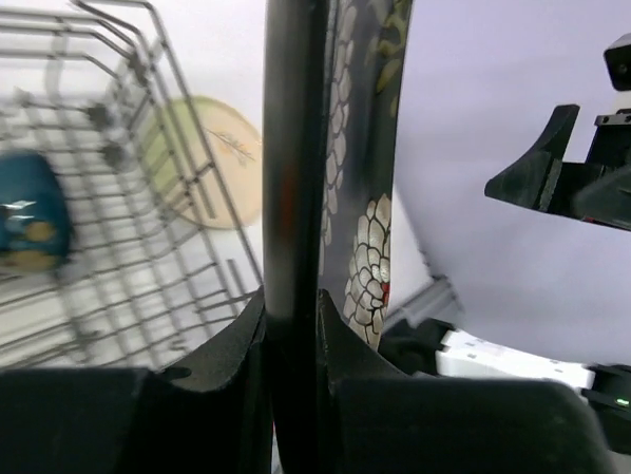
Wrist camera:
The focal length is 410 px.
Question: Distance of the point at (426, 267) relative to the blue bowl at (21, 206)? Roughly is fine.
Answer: 77 cm.

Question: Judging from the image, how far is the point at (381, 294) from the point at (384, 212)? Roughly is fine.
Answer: 5 cm.

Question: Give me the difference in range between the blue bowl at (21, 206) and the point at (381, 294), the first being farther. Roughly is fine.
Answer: 10 cm.

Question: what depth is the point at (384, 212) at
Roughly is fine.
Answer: 24 cm.

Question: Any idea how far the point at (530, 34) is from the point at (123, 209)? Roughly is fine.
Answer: 70 cm.

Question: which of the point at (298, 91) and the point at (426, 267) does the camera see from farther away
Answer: The point at (426, 267).

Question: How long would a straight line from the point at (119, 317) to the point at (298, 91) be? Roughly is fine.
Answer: 50 cm.

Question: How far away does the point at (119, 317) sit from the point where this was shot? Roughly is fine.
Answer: 50 cm.

